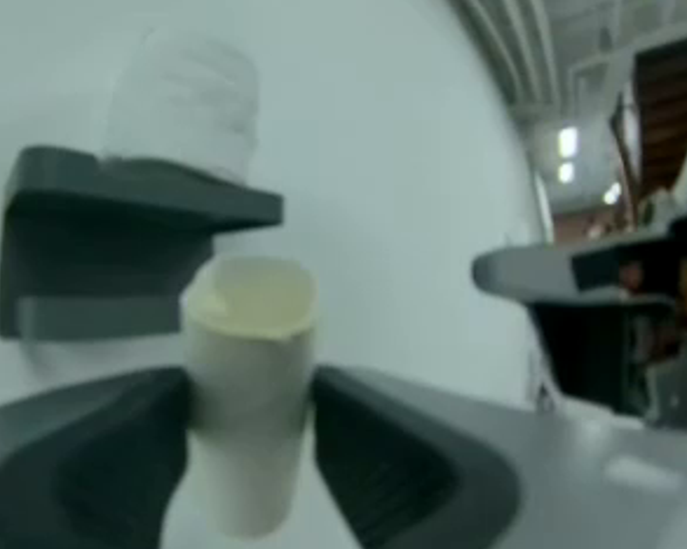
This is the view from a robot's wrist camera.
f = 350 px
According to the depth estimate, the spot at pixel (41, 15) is 149 millimeters from the camera.
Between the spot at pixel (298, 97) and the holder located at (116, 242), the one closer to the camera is the holder located at (116, 242).
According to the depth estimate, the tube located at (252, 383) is 90 millimeters from the camera.
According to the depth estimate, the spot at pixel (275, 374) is 91 millimeters from the camera.
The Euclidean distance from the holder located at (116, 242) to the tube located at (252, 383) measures 187 millimeters.
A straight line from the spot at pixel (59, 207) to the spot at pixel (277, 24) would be 379 millimeters long.
